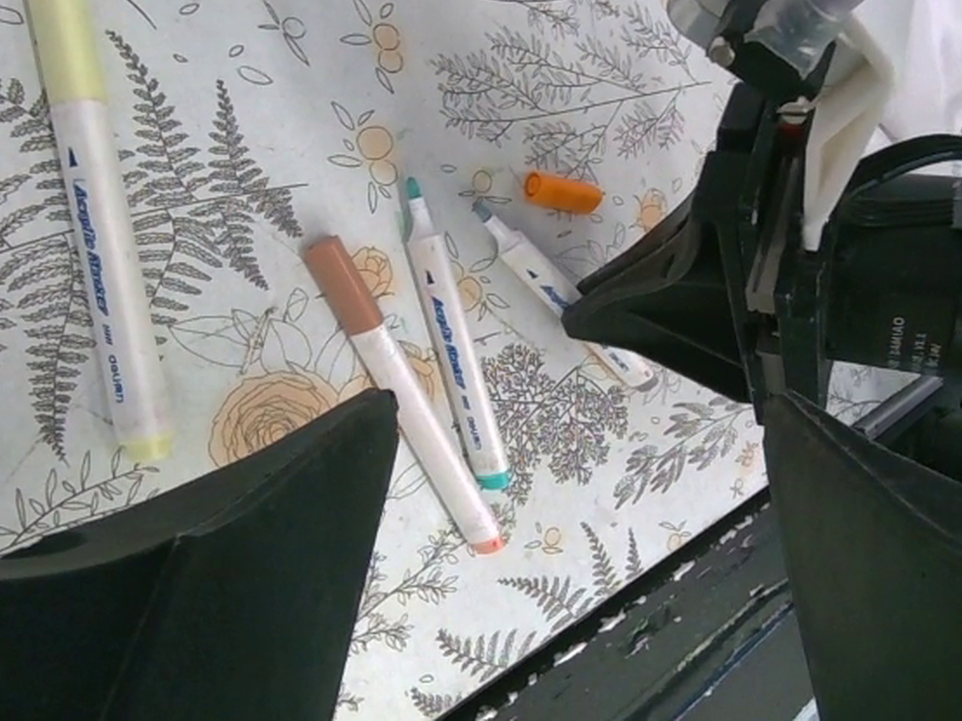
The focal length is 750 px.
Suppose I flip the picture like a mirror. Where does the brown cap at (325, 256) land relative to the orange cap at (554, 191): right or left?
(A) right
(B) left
(A)
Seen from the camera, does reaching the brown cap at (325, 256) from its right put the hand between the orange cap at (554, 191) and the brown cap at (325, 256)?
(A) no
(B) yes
(B)
